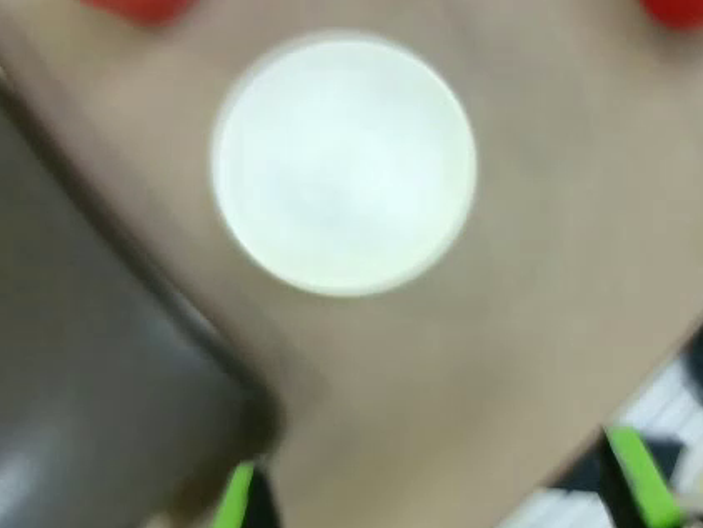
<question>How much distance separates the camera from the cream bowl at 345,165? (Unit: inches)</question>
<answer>Approximately 9.5 in.</answer>
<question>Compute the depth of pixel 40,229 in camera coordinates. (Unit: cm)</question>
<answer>Approximately 27.3 cm.</answer>
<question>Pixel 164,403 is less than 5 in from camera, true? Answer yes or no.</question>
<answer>No.</answer>
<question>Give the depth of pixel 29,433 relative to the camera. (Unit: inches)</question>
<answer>Approximately 11.1 in.</answer>
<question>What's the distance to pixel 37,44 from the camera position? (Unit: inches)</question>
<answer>Approximately 10.4 in.</answer>
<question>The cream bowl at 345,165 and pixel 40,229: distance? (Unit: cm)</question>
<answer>Approximately 15.7 cm.</answer>
